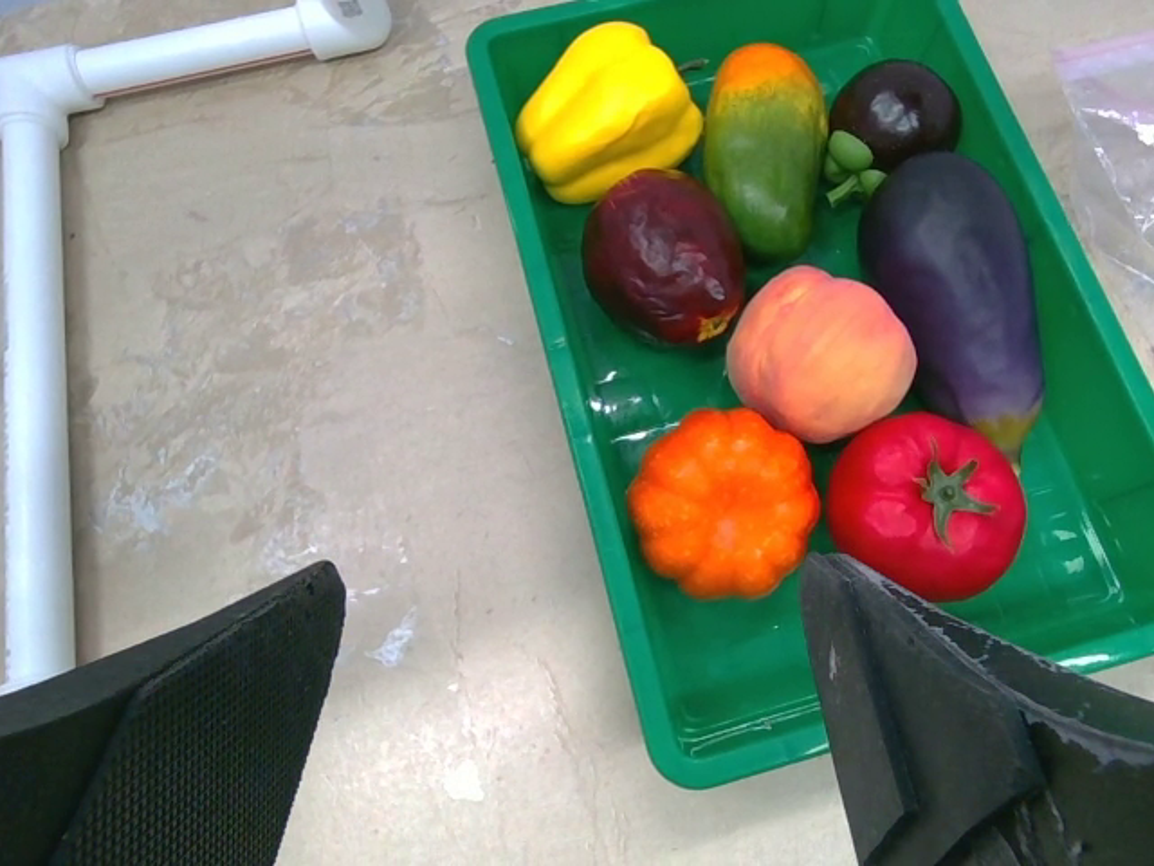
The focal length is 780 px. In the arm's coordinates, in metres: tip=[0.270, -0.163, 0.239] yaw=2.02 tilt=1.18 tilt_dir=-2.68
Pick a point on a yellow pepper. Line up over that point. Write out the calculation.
Yellow pepper: pixel (610, 121)
Where the gripper would land: (615, 641)
Gap right in the image ≈ -0.003 m
Gap up in the image ≈ 0.240 m
Image right, in the arm's axes = (cos(yaw), sin(yaw)) = (cos(2.02), sin(2.02)) = (-0.434, 0.901)
Image up, in the arm's axes = (-sin(yaw), cos(yaw)) = (-0.901, -0.434)
Move = gap right · image right + gap up · image up = -0.003 · (-0.434, 0.901) + 0.240 · (-0.901, -0.434) = (-0.215, -0.107) m
Target = tip + move = (0.270, -0.163) + (-0.215, -0.107) = (0.055, -0.270) m
Length of the move = √((-0.215)² + (-0.107)²) = 0.240 m
Lined up before the move (within 0.02 m)? 0.240 ≥ 0.02, so no
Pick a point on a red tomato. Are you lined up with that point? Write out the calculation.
Red tomato: pixel (924, 497)
Where the gripper would land: (615, 641)
Gap right in the image ≈ 0.124 m
Gap up in the image ≈ 0.055 m
Image right, in the arm's axes = (cos(yaw), sin(yaw)) = (cos(2.02), sin(2.02)) = (-0.434, 0.901)
Image up, in the arm's axes = (-sin(yaw), cos(yaw)) = (-0.901, -0.434)
Move = gap right · image right + gap up · image up = 0.124 · (-0.434, 0.901) + 0.055 · (-0.901, -0.434) = (-0.103, 0.088) m
Target = tip + move = (0.270, -0.163) + (-0.103, 0.088) = (0.167, -0.075) m
Length of the move = √((-0.103)² + 0.088²) = 0.135 m
Lined up (within 0.02 m)? 0.135 ≥ 0.02, so no
